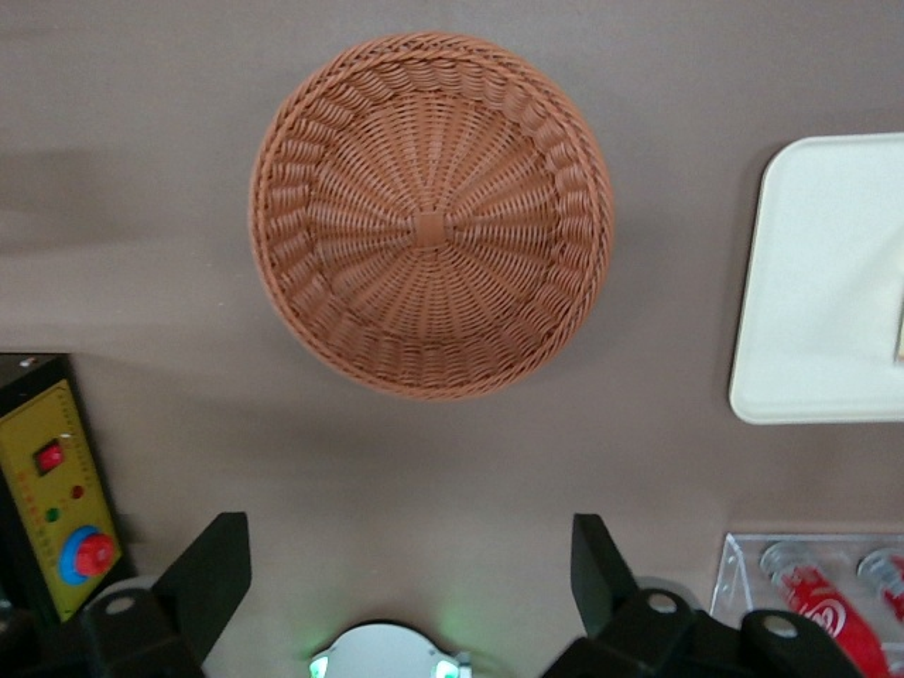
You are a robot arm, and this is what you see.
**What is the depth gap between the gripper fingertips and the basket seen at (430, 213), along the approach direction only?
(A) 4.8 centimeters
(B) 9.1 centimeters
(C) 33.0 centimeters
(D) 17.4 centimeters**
(C) 33.0 centimeters

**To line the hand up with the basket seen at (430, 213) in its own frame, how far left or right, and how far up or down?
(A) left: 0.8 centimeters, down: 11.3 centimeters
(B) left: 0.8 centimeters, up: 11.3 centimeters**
(B) left: 0.8 centimeters, up: 11.3 centimeters

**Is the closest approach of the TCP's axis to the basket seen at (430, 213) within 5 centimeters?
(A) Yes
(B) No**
(B) No

